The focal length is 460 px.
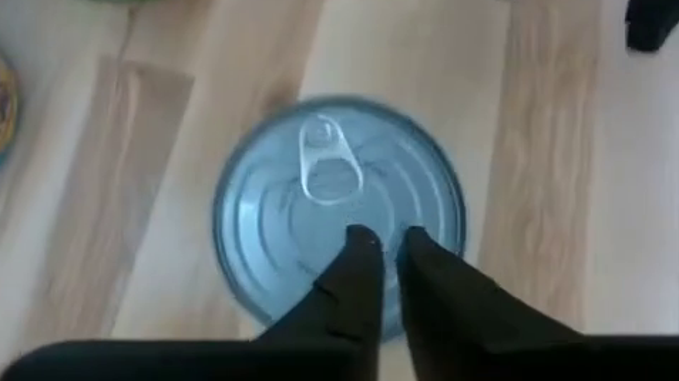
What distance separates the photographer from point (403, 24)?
0.21m

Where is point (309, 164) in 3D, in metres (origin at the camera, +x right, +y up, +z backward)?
(-0.009, 0.008, -0.147)

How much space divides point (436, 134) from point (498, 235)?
50 millimetres

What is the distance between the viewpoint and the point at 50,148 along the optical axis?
18.1 cm

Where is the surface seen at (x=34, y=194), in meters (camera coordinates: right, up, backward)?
(-0.117, -0.001, -0.177)

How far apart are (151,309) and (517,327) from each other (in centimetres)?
14.7

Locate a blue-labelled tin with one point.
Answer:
(339, 218)

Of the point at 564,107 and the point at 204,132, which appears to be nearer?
the point at 204,132

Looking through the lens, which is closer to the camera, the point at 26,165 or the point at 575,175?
the point at 26,165

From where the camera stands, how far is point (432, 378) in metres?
0.08

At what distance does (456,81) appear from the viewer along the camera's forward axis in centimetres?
20.6

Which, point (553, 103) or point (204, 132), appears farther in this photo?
point (553, 103)

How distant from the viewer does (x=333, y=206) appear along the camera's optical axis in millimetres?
144

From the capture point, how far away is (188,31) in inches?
7.78

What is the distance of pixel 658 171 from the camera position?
0.678 feet

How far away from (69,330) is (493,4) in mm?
227

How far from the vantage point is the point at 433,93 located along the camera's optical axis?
20.3cm

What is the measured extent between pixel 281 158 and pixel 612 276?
5.87 inches
